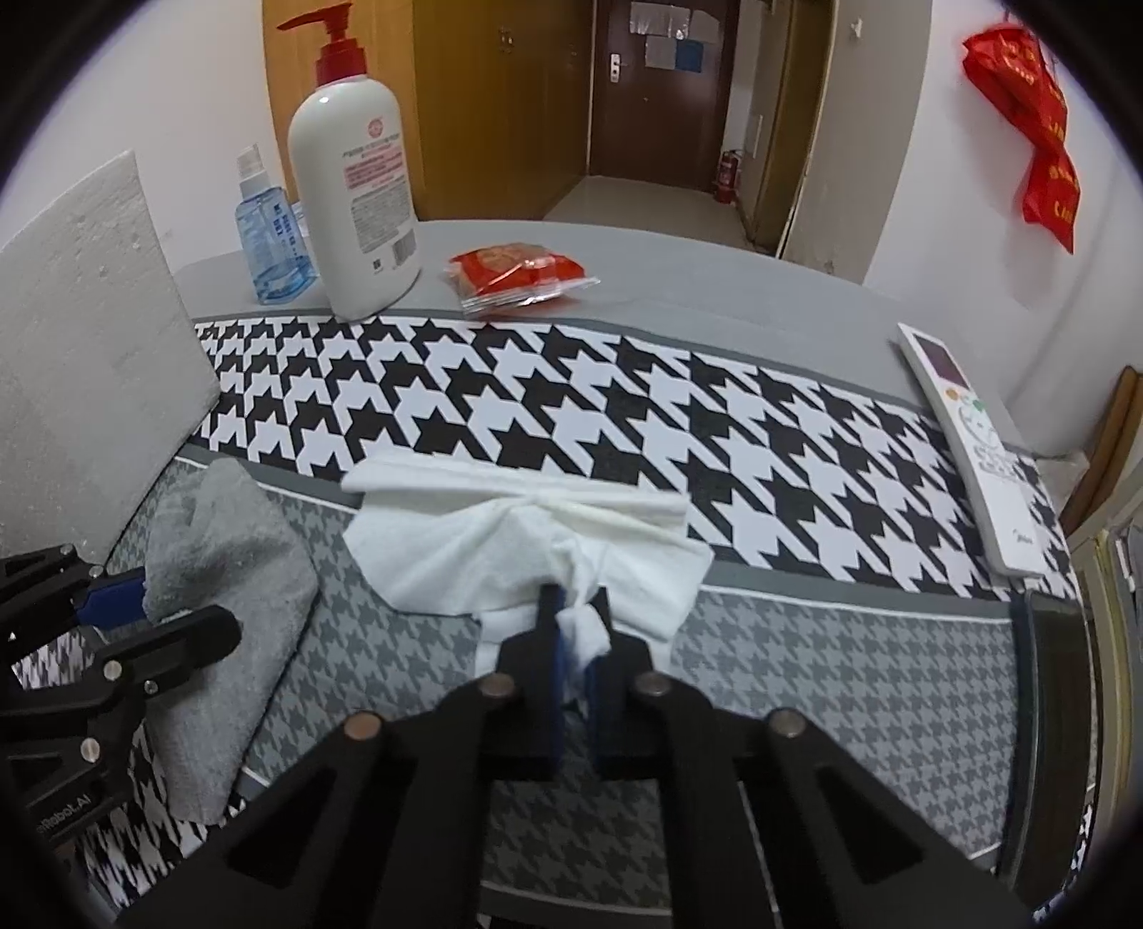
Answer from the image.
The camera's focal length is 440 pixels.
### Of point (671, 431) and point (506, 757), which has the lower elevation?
Point (671, 431).

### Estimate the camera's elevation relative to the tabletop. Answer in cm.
12.8 cm.

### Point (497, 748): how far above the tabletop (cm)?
4.6 cm.

